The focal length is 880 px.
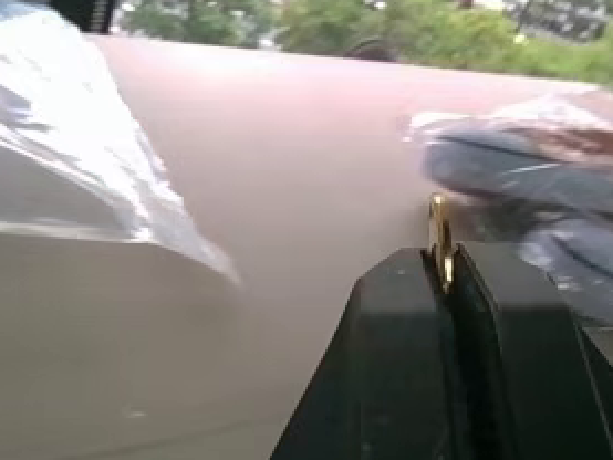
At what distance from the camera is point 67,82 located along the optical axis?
1.516ft

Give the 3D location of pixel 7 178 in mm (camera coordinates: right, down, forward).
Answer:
(-130, -23, 392)

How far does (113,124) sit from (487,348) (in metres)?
0.397

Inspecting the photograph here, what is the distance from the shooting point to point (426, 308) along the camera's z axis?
80mm

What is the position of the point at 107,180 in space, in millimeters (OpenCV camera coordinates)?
(-92, -23, 413)

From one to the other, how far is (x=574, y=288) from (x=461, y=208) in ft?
0.293

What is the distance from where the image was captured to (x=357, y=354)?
0.074 meters

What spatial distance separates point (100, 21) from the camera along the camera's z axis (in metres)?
0.868

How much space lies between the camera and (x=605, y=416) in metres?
0.066

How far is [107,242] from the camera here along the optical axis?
1.336 feet

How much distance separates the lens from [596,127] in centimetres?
56.2

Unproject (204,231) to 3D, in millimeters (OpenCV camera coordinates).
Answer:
(-50, 0, 439)

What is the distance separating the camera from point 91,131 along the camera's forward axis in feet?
1.401

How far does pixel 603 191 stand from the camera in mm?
516
